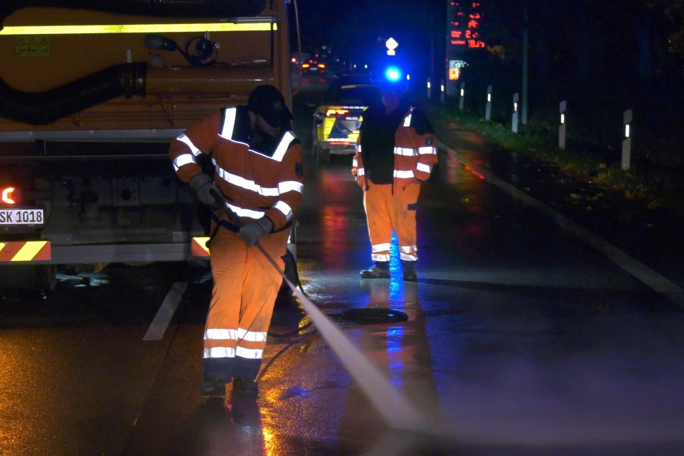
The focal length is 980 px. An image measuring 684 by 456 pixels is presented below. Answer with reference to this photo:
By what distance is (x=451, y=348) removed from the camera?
273 inches

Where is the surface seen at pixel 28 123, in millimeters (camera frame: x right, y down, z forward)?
(-2502, -832, 7863)

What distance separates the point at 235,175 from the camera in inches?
226

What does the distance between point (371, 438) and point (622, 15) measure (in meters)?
20.6

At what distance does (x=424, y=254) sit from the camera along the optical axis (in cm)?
1062

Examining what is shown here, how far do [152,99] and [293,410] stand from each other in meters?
3.43

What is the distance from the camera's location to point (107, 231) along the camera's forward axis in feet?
25.6

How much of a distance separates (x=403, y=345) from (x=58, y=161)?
306cm

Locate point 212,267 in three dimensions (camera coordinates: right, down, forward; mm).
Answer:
(-756, 227, 5727)

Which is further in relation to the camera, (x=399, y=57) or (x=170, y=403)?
(x=399, y=57)

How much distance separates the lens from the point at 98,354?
6.79 meters

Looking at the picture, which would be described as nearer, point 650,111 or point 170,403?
point 170,403

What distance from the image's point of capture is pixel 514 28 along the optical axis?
94.6ft

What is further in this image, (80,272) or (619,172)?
(619,172)

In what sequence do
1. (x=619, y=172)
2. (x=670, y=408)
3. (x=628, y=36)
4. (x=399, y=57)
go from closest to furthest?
(x=670, y=408) < (x=619, y=172) < (x=628, y=36) < (x=399, y=57)

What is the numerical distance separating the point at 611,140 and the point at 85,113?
15809mm

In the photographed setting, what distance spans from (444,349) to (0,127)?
13.0 feet

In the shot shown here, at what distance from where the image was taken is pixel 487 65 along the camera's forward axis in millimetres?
36500

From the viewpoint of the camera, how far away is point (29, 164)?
25.0ft

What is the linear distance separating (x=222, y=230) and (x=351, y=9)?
205 feet

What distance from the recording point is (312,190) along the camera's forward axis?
51.9 feet

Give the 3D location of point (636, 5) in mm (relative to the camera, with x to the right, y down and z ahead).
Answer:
(6179, -4671, 20672)

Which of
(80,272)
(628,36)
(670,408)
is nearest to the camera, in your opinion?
(670,408)
